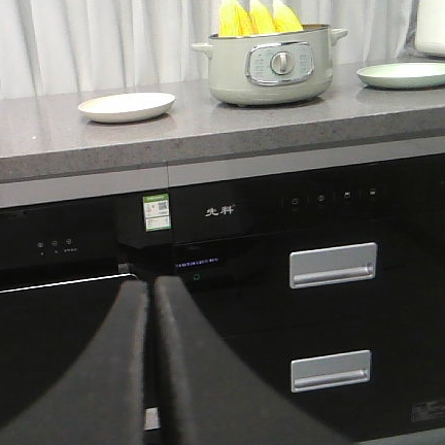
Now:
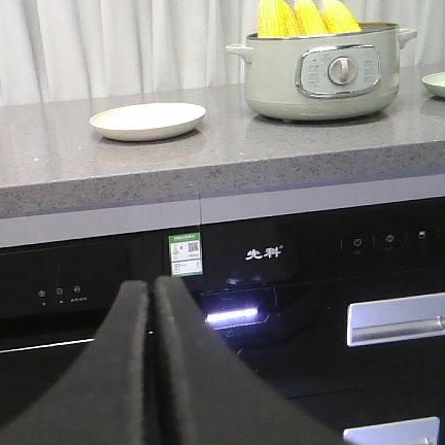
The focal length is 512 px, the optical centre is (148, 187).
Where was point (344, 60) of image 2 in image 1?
[283, 54]
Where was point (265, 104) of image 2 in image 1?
[223, 92]
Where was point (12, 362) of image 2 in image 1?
[17, 302]
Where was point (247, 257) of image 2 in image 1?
[207, 214]
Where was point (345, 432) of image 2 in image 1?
[292, 362]
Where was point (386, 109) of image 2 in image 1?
[322, 95]
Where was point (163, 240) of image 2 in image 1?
[138, 200]
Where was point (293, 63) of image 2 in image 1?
[243, 57]
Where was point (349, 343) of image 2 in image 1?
[292, 286]
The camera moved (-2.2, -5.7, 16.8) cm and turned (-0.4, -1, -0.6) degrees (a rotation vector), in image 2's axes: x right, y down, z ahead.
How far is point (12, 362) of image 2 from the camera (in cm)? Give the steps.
Match in image 1: (17, 302)
Lens distortion: small
Corrected for the turn = (17, 302) rotated by (0.4, 1, 0.6) degrees = (26, 296)
Disparity in y = 296 - 362 = -66 px
Pixels from centre = 296 - 187 = 109 px
Depth = (focal length * move down - pixels from centre * move ahead) / disparity = (512 * (-5.7) - 109 * 16.8) / (-66) = (-2918.4 - 1831.2) / (-66) = -4749.6 / (-66) = 72.0 cm
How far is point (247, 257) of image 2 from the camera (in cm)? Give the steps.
Match in image 1: (207, 214)
Lens distortion: small
Corrected for the turn = (207, 214) rotated by (0.4, 1, 0.6) degrees = (216, 211)
Disparity in y = 211 - 257 = -46 px
Pixels from centre = 211 - 187 = 24 px
Depth = (focal length * move down - pixels from centre * move ahead) / disparity = (512 * (-5.7) - 24 * 16.8) / (-46) = (-2918.4 - 403.2) / (-46) = -3321.6 / (-46) = 72.2 cm
